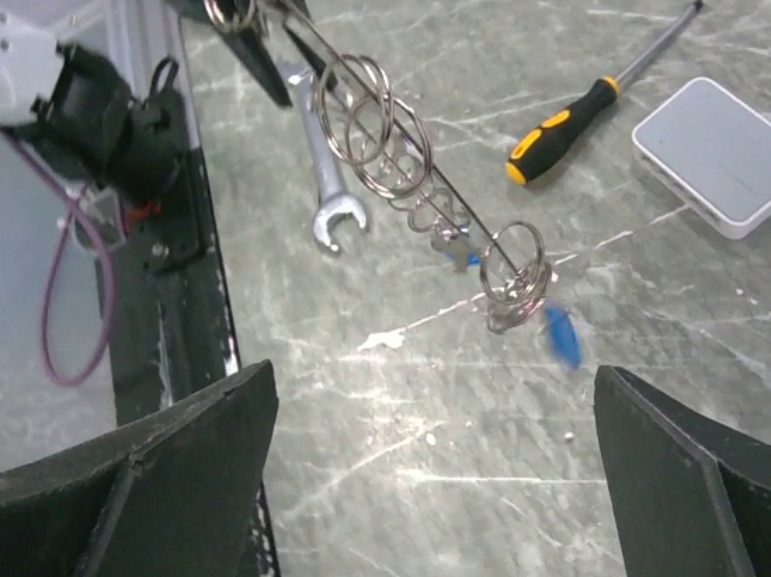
### Which side of the image centre has room free of the blue-headed key seen at (x=561, y=334), left or right?
Left.

### Suppose a grasp at the current spot misses the blue-headed key seen at (x=561, y=334). Seen from the camera, which side of the empty grasp is the blue-headed key seen at (x=561, y=334) on, right or left?
Right.

